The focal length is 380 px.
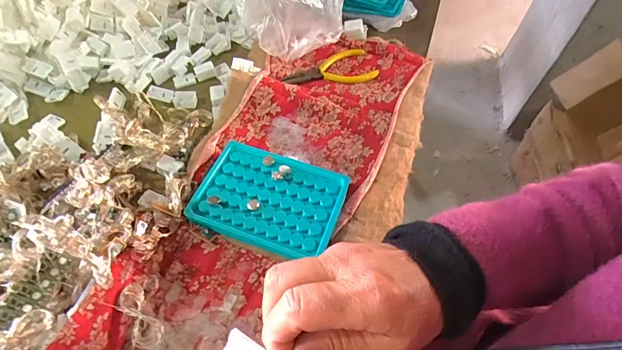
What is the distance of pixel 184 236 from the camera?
352mm

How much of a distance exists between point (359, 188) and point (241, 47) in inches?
11.10

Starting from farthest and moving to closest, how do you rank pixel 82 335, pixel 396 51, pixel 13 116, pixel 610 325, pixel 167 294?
pixel 396 51 > pixel 13 116 > pixel 167 294 > pixel 82 335 > pixel 610 325

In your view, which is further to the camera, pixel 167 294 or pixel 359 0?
pixel 359 0

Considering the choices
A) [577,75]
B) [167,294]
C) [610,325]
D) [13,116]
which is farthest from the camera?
[577,75]

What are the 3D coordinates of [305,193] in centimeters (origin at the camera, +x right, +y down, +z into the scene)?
(-0.6, 1.8, 36.4)

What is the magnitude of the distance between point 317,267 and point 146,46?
0.415 metres

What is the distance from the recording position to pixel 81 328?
266 mm

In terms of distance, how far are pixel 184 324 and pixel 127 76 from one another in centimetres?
30.9

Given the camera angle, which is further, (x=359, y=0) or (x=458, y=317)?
(x=359, y=0)

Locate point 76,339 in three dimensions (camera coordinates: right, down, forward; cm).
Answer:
(-16.1, 11.3, 26.0)

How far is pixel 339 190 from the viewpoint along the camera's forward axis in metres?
0.370

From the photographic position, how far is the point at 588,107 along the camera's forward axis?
101.0 centimetres

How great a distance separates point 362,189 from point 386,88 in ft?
0.525

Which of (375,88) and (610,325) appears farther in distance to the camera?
(375,88)

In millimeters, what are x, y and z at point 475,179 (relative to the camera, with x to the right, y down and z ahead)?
(548, 16, 1259)

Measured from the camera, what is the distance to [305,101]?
446 millimetres

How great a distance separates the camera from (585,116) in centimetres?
102.4

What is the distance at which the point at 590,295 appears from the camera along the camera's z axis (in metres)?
0.242

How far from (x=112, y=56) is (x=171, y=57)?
0.235 feet

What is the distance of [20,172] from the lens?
367 millimetres

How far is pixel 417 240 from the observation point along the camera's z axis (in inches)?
10.03

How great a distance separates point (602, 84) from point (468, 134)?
17.33 inches
